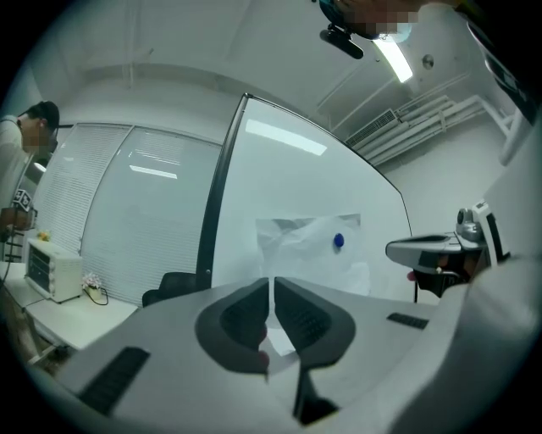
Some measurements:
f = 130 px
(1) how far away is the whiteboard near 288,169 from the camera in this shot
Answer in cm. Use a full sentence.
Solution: The whiteboard near 288,169 sits 25cm from the camera.
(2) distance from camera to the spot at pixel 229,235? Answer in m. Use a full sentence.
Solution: The distance from the camera to the spot at pixel 229,235 is 0.17m.
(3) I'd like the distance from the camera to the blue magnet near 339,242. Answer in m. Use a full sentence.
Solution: The z-distance from the camera to the blue magnet near 339,242 is 0.24m.
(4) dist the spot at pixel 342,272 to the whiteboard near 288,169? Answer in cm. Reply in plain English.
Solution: Straight-line distance, the spot at pixel 342,272 to the whiteboard near 288,169: 24cm.
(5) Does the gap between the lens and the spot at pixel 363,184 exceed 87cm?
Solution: no
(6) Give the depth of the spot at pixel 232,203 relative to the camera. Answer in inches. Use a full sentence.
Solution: Looking through the camera, the spot at pixel 232,203 is about 7in away.
